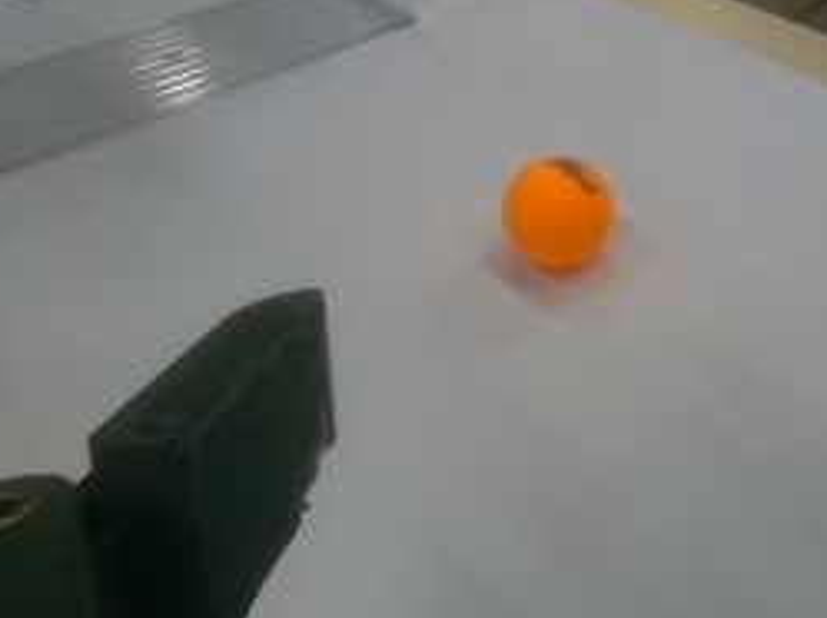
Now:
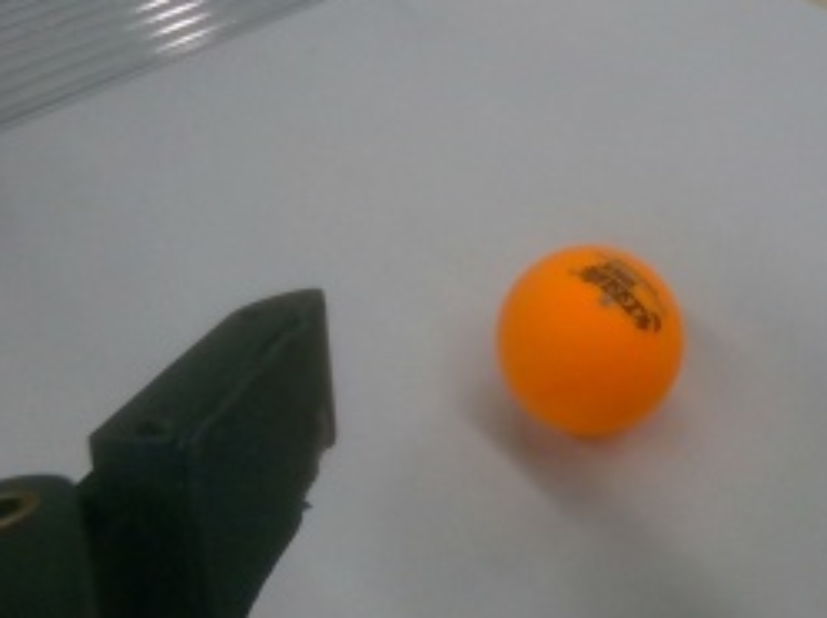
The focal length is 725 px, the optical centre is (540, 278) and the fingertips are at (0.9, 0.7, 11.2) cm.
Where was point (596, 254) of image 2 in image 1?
[559, 155]
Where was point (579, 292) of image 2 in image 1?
[549, 174]
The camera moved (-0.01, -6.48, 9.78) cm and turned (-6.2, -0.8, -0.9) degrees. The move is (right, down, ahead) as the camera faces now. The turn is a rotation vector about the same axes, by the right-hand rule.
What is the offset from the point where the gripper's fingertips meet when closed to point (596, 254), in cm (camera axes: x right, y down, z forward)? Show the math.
Same point in image 1: (559, 155)
Lens distortion: small
Without the rotation = (559, 155) rotated by (6.2, 0.8, 0.9) degrees = (572, 73)
Shift in y = 73 − 254 = -181 px
Pixels from centre = 73 − 278 = -205 px
Depth = (focal length × move down − pixels from centre × move ahead) / shift = (725 × (-6.48) − (-205) × 9.78) / (-181) = (-4698 − (-2004.9)) / (-181) = -2693.1 / (-181) = 14.9 cm
Right of the camera = (x − centre x) × depth / focal length = (596 − 540) × 14.9 / 725 = 1.2 cm
Down from the camera = (y − centre y) × depth / focal length = (254 − 278) × 14.9 / 725 = -0.5 cm
Offset = (right, down, depth) − fingertips = (1.2, -0.5, 14.9) − (0.9, 0.7, 11.2) = (0.3, -1.2, 3.7) cm
Would the fingertips close on that exact spot? no
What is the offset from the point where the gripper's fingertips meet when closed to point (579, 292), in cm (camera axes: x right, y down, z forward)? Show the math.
Same point in image 1: (549, 174)
Lens distortion: small
Without the rotation = (549, 174) rotated by (6.2, 0.8, 0.9) degrees = (562, 93)
Shift in y = 93 − 292 = -199 px
Pixels from centre = 93 − 278 = -185 px
Depth = (focal length × move down − pixels from centre × move ahead) / shift = (725 × (-6.48) − (-185) × 9.78) / (-199) = (-4698 − (-1809.3)) / (-199) = -2888.7 / (-199) = 14.5 cm
Right of the camera = (x − centre x) × depth / focal length = (579 − 540) × 14.5 / 725 = 0.8 cm
Down from the camera = (y − centre y) × depth / focal length = (292 − 278) × 14.5 / 725 = 0.3 cm
Offset = (right, down, depth) − fingertips = (0.8, 0.3, 14.5) − (0.9, 0.7, 11.2) = (-0.1, -0.4, 3.3) cm
Would the fingertips close on that exact spot? no
